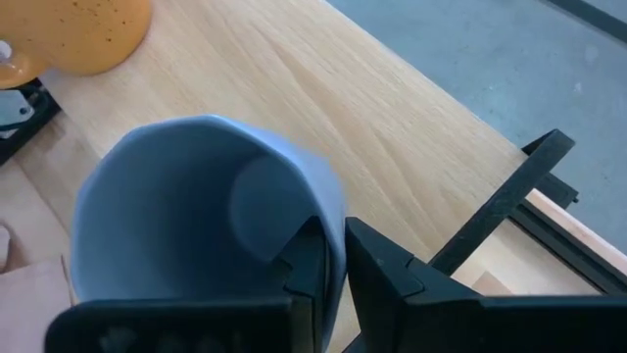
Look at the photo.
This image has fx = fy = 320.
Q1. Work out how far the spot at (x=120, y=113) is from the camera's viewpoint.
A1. Its depth is about 230 mm.

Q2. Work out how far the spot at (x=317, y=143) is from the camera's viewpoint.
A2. Its depth is about 203 mm.

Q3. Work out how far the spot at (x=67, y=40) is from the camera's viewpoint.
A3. Its depth is about 209 mm.

